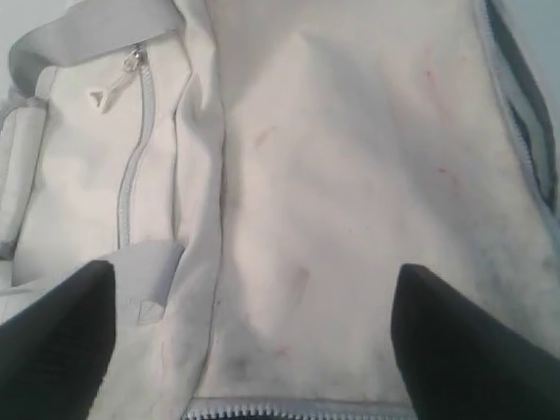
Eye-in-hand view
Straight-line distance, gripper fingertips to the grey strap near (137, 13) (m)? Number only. 0.268
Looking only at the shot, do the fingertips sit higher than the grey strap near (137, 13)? no
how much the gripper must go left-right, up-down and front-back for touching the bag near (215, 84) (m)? left 0.027, up 0.006, forward 0.230
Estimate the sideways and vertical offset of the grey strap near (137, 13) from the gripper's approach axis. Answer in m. left 0.081, up 0.052
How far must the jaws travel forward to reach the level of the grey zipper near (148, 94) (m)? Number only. 0.231
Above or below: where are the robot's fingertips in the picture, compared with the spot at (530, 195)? below
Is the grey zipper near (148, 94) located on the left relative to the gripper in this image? yes
